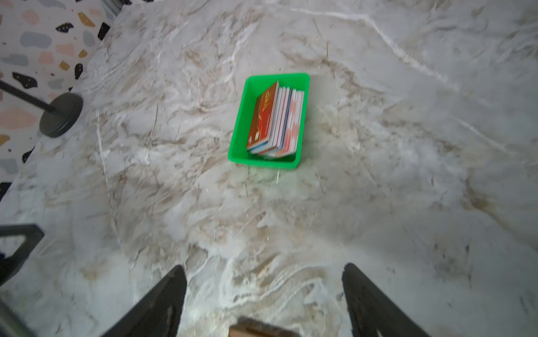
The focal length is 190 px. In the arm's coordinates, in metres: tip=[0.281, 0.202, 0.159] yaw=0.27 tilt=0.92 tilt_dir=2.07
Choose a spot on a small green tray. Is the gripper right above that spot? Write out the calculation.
Small green tray: at (298, 81)
Spot straight below the gripper: (300, 265)
Gap right in the image ≈ 0.017 m
Gap up in the image ≈ 0.217 m
Image right, in the arm's axes = (cos(yaw), sin(yaw)) = (cos(0.27), sin(0.27)) = (0.964, 0.267)
Image up, in the arm's axes = (-sin(yaw), cos(yaw)) = (-0.267, 0.964)
Move = gap right * image right + gap up * image up = 0.017 * (0.964, 0.267) + 0.217 * (-0.267, 0.964) = (-0.042, 0.214) m
New position = tip + move = (0.281, 0.202) + (-0.042, 0.214) = (0.239, 0.416) m
Length of the move = sqrt((-0.042)^2 + 0.214^2) = 0.218 m
Lined up (within 0.02 m)? 0.218 >= 0.02, so no
